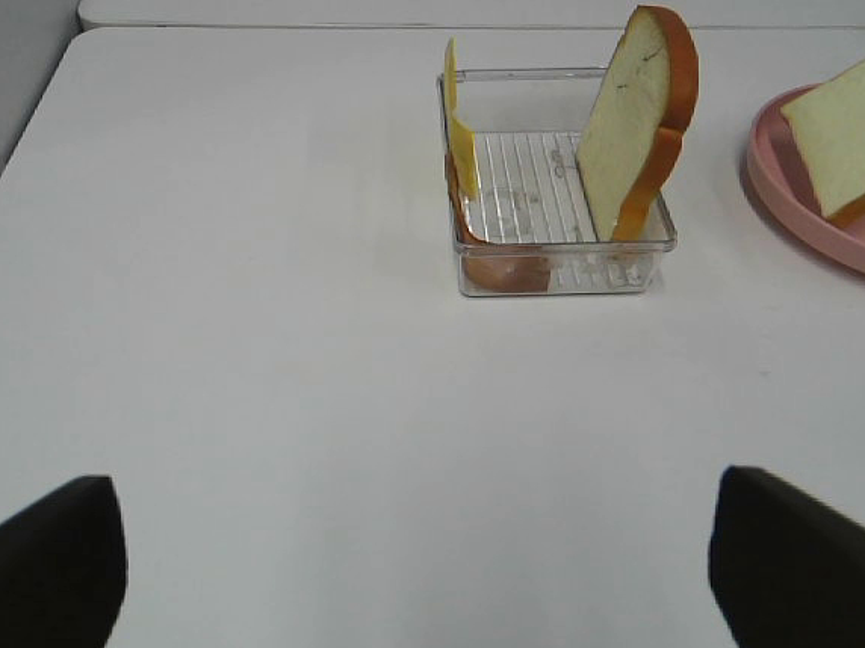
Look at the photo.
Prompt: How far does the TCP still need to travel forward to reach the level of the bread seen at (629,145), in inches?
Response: Looks like 14.6 inches.

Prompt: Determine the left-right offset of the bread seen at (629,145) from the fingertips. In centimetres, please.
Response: I'd say 13.7 centimetres right.

